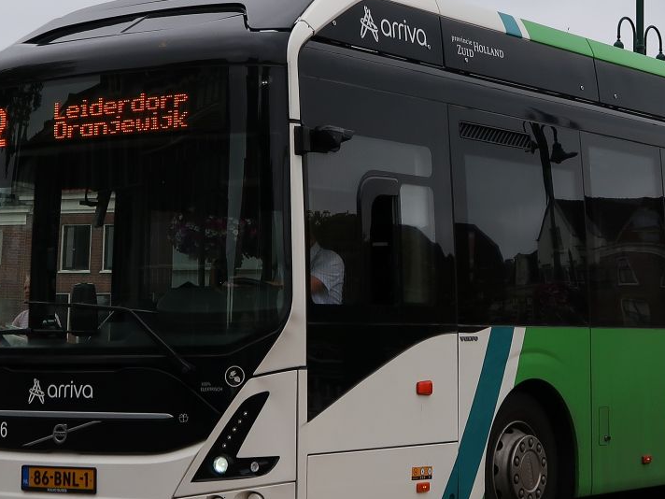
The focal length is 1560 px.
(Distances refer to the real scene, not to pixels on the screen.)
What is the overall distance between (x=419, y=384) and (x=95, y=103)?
2.51 m

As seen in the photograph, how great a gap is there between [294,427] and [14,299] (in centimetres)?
183

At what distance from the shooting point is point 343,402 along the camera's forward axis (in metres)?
8.68

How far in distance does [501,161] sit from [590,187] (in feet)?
3.90

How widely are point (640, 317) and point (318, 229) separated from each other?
3.95m

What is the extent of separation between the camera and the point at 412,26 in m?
9.72

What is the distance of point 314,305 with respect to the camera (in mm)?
8466

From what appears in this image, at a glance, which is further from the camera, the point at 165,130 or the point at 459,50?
the point at 459,50

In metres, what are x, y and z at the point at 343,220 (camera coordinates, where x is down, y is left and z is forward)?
(-0.16, -0.06, 8.74)

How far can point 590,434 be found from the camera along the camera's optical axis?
1102cm

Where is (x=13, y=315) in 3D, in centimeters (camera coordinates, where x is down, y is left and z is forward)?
(37, 181, 893)

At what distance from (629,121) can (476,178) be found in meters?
2.31

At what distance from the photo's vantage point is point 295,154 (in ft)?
27.6

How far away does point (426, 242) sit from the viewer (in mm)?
9448

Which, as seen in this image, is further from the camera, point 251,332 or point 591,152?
point 591,152

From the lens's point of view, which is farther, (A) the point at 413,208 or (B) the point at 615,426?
(B) the point at 615,426

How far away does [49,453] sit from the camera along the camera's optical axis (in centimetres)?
878

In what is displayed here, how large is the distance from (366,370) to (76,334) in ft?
5.35

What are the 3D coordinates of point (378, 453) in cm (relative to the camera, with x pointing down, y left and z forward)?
(115, -26, 895)

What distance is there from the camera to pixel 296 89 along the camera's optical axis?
8504 millimetres

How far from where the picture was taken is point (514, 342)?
10163 millimetres
